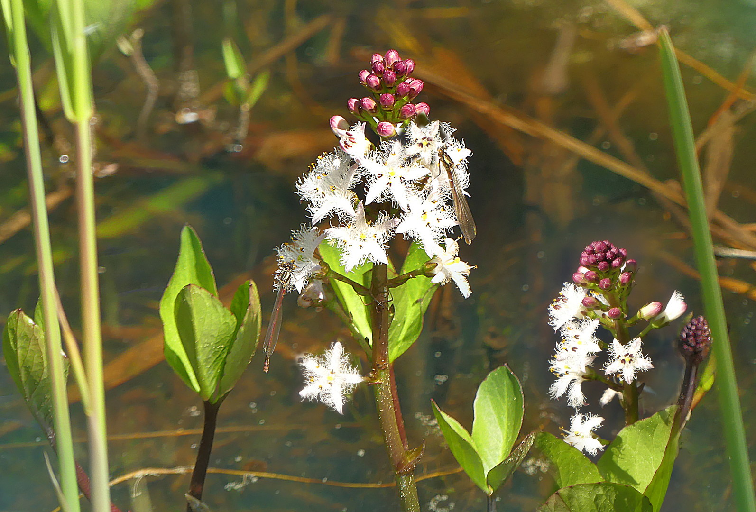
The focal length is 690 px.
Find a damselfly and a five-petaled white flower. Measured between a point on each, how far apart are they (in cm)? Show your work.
Damselfly: at (277, 311), depth ≈ 22.3 cm
Five-petaled white flower: at (363, 239), depth ≈ 20.1 cm
Offset across the image ≈ 3.7 cm
Depth offset = 22.3 - 20.1 = 2.2 cm
Total distance = sqrt(offset across the image^2 + depth offset^2) = sqrt(3.7^2 + 2.2^2) = 4.3 cm
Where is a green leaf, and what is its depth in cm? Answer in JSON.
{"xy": [178, 280], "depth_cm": 22.6}
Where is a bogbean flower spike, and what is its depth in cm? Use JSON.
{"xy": [383, 204], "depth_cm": 20.5}
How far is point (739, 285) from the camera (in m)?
0.311
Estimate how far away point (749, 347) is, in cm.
29.4
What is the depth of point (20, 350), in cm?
21.0
